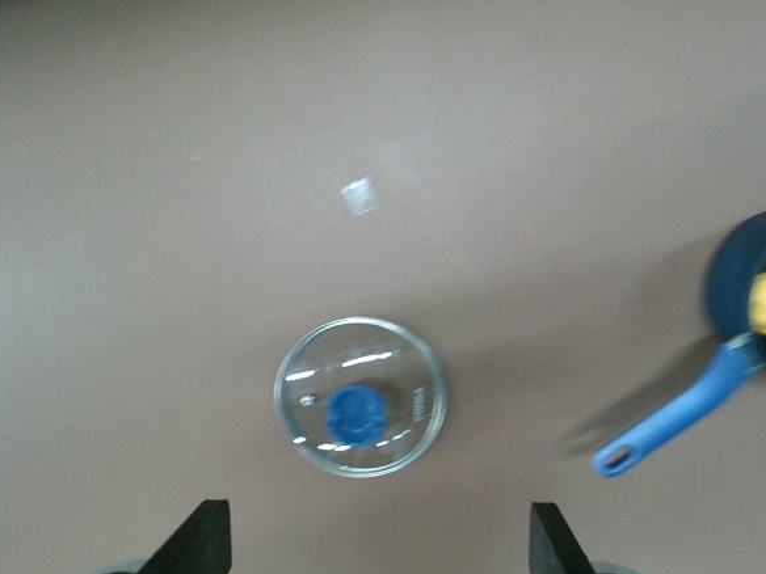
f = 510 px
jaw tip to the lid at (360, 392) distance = 12 in
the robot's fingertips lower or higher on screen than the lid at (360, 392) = lower
